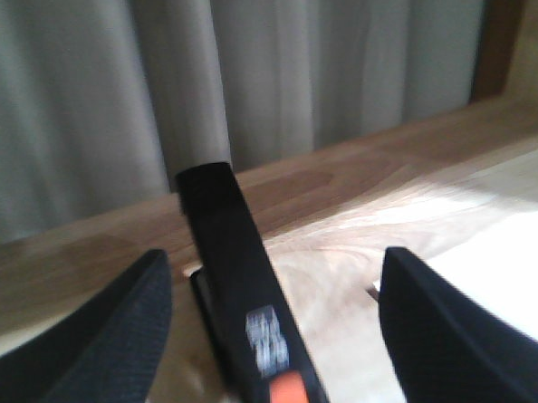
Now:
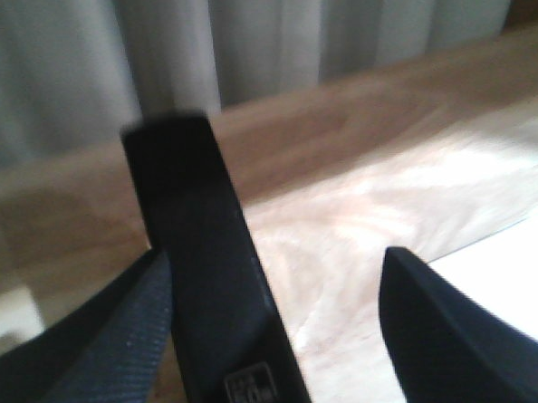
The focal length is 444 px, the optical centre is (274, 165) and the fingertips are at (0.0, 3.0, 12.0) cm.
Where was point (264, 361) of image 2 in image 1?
[270, 305]
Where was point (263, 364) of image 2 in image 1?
[270, 306]
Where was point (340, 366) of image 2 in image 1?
[329, 347]
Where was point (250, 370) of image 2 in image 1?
[262, 309]
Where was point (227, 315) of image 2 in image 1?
[248, 284]
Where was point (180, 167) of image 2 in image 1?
[213, 195]
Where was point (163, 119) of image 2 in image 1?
[200, 166]
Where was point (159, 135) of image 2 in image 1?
[198, 176]
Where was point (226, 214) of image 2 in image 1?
[246, 224]
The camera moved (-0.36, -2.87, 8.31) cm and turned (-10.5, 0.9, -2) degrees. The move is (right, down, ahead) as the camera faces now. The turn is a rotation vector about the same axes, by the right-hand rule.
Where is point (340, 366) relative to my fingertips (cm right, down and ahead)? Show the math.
Match in image 1: (329, 347)
Lens distortion: small
Corrected for the turn = (329, 347) rotated by (10.5, -0.9, 2) degrees = (314, 259)
Parallax in y = 259 - 366 = -107 px
Pixels from centre = 259 - 165 = 94 px
Depth = (focal length * move down - pixels from centre * move ahead) / parallax = (444 * (-2.87) - 94 * 8.31) / (-107) = (-1274.28 - 781.14) / (-107) = -2055.42 / (-107) = 19.2 cm
Right of the camera = (x - centre x) * depth / focal length = (340 - 274) * 19.2 / 444 = 2.9 cm
Down from the camera = (y - centre y) * depth / focal length = (366 - 165) * 19.2 / 444 = 8.7 cm
From the fingertips = (right, down, depth) - fingertips = (2.9, 8.7, 19.2) - (0.0, 3.0, 12.0) = (2.9, 5.7, 7.2) cm
Is that point where the fingertips would close? no
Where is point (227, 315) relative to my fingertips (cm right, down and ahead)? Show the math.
Match in image 1: (248, 284)
Lens distortion: small
Corrected for the turn = (248, 284) rotated by (10.5, -0.9, 2) degrees = (239, 199)
Parallax in y = 199 - 315 = -116 px
Pixels from centre = 199 - 165 = 34 px
Depth = (focal length * move down - pixels from centre * move ahead) / parallax = (444 * (-2.87) - 34 * 8.31) / (-116) = (-1274.28 - 282.54) / (-116) = -1556.82 / (-116) = 13.4 cm
Right of the camera = (x - centre x) * depth / focal length = (227 - 274) * 13.4 / 444 = -1.4 cm
Down from the camera = (y - centre y) * depth / focal length = (315 - 165) * 13.4 / 444 = 4.5 cm
From the fingertips = (right, down, depth) - fingertips = (-1.4, 4.5, 13.4) - (0.0, 3.0, 12.0) = (-1.4, 1.5, 1.4) cm
Is that point where the fingertips would close? no
